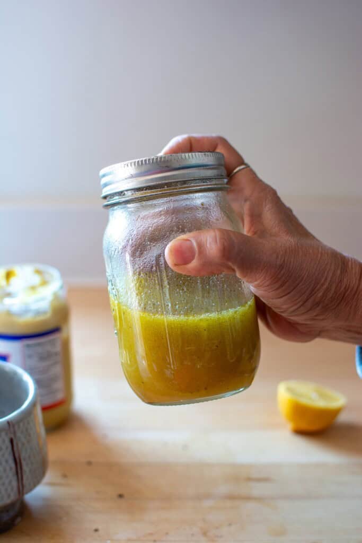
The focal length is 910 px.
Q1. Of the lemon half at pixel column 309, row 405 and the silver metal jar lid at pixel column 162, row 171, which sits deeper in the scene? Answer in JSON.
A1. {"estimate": "lemon half"}

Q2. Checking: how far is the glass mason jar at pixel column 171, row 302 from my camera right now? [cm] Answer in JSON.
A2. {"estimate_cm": 51.5}

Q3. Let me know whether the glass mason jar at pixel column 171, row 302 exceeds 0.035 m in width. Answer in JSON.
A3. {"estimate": true}

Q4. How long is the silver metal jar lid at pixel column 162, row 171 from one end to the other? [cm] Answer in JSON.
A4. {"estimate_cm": 7.0}

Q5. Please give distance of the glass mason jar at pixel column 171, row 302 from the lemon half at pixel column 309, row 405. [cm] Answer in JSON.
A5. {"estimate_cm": 19.6}

